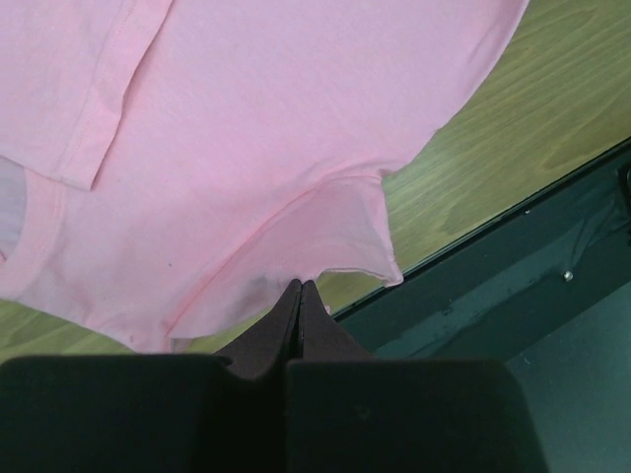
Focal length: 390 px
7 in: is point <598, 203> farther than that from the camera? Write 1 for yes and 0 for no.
1
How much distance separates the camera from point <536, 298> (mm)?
353 mm.
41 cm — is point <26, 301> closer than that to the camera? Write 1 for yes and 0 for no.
1
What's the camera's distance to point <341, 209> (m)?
0.277 m.
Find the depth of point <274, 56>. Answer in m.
0.260 m.
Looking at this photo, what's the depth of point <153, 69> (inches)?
9.6 in.
